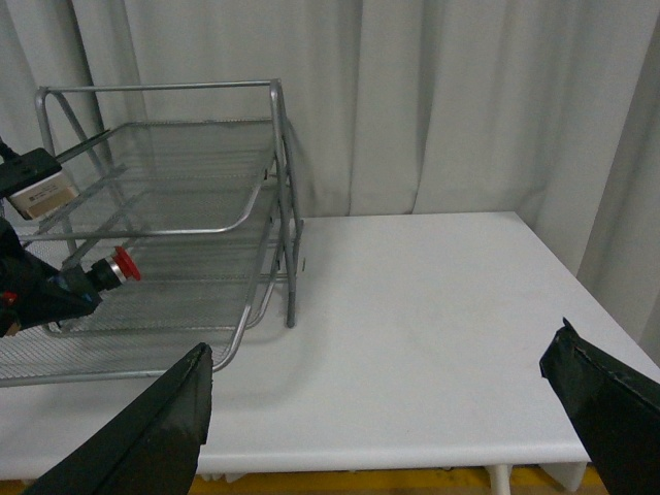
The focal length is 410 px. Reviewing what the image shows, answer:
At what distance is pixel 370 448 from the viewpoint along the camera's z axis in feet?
1.189

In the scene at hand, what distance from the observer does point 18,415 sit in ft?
1.319

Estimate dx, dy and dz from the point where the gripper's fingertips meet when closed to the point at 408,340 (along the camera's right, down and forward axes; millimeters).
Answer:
(83, 80, 376)

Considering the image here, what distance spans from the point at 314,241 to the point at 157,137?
304 millimetres

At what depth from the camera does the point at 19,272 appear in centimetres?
28.0

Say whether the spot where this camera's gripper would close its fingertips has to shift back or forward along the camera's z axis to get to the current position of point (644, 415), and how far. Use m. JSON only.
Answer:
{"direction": "back", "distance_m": 0.028}

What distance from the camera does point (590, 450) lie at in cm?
8.7

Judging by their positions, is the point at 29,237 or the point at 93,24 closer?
the point at 29,237

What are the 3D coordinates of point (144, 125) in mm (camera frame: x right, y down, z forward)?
(-294, -202, 646)

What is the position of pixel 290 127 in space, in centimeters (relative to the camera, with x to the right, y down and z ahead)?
(-6.4, -20.0, 65.5)

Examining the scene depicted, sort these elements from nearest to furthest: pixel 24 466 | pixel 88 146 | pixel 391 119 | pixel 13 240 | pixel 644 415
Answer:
pixel 644 415 < pixel 13 240 < pixel 24 466 < pixel 88 146 < pixel 391 119

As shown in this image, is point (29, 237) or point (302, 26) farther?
point (302, 26)

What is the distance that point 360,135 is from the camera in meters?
0.658

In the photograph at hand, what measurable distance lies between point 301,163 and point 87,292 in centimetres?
43.4

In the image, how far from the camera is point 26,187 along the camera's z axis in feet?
0.874

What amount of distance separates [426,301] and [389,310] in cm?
5.3

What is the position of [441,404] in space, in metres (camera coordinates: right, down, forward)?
(0.109, 0.149, 0.400)

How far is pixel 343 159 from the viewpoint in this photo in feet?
2.254

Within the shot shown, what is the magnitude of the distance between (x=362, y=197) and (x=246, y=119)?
9.18 inches

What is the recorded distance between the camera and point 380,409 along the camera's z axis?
1.302 ft

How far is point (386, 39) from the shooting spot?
22.83 inches

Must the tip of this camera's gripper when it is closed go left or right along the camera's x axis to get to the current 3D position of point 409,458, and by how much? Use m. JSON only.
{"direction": "right", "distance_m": 0.061}

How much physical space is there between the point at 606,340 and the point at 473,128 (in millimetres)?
364

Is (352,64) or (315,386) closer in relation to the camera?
(315,386)

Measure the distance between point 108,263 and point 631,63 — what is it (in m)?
0.665

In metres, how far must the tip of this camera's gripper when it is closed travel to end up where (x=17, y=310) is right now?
0.294

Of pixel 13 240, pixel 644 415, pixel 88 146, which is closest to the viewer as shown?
pixel 644 415
